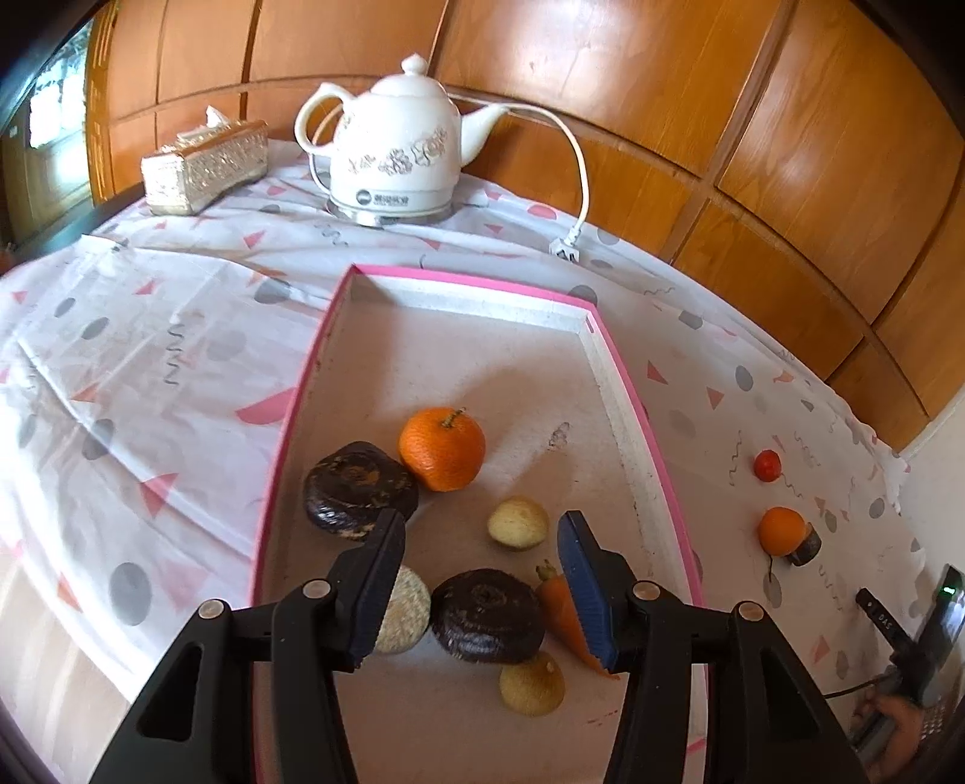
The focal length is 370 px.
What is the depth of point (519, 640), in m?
0.115
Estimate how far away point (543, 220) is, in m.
0.413
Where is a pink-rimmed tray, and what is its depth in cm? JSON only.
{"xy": [531, 360], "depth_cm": 25.3}
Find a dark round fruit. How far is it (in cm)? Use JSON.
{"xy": [484, 616], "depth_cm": 11.9}
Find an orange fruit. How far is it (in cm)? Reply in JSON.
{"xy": [440, 445], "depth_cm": 15.4}
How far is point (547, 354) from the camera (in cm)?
26.1
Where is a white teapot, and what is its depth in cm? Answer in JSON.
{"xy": [400, 148], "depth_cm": 28.2}
